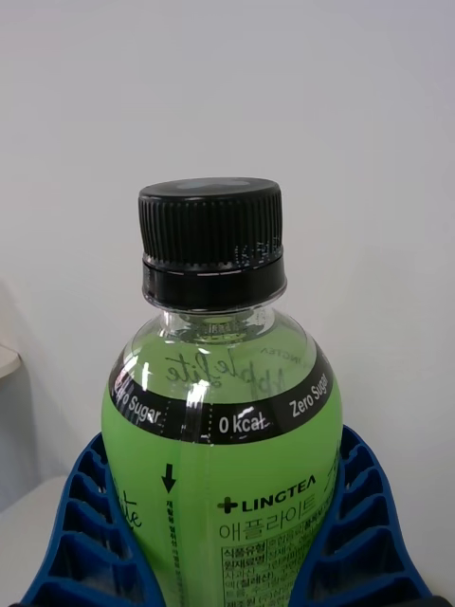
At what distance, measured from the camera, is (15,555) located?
60.5 cm

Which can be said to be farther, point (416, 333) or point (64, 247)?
point (64, 247)

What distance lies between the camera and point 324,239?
9.79 inches

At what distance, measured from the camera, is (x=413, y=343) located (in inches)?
9.60

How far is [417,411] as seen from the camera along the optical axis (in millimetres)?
260

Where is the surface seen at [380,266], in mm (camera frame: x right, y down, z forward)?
(100, -26, 236)

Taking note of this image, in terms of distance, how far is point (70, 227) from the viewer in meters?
0.397

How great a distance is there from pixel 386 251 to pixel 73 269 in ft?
1.087

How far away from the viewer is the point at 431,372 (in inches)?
9.62

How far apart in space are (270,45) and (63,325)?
402mm

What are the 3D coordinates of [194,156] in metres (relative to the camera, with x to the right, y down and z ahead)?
(-0.021, -0.111, 0.274)

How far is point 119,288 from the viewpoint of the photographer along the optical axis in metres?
0.388

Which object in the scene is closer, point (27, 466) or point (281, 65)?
point (281, 65)

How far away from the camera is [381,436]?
11.17 inches

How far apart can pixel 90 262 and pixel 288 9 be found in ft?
0.937

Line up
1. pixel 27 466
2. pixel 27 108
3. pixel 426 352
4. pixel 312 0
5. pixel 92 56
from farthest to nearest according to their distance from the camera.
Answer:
pixel 27 466
pixel 27 108
pixel 92 56
pixel 426 352
pixel 312 0

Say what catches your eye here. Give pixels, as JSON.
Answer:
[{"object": "black screw cap", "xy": [211, 242]}, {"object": "bottle", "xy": [222, 455]}]

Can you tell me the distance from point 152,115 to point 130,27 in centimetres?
6.1
